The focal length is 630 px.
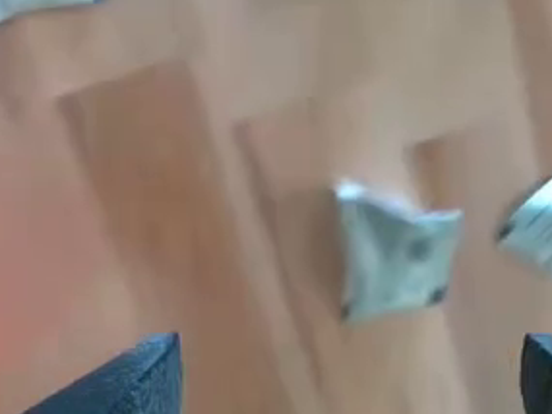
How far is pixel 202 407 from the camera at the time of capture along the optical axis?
195mm

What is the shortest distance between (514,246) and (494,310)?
2.2 centimetres

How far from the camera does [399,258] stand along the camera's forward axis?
186 mm

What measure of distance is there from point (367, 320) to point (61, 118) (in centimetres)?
10.9

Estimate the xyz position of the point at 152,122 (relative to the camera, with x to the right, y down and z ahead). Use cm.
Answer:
(-3.5, -2.3, 18.1)

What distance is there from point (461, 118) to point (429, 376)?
3.33 inches

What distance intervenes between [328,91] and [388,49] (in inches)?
0.86

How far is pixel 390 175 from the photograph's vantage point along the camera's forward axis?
0.19 m

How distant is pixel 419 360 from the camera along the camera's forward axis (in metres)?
0.20

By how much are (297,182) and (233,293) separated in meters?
0.04

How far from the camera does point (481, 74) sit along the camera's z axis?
0.19 metres

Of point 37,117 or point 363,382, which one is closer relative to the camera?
point 37,117

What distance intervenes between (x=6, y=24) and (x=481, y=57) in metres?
0.14

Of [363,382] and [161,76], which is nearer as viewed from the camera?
[161,76]

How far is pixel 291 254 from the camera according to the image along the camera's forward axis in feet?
0.63

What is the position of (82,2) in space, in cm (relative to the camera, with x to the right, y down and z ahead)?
(-5.1, -5.4, 17.4)

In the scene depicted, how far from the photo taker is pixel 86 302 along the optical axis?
0.608ft

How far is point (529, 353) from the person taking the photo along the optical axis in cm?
10.0

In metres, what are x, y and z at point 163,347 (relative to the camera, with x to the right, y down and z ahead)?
(-0.018, 0.022, 0.099)

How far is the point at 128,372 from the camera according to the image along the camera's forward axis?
0.289 feet
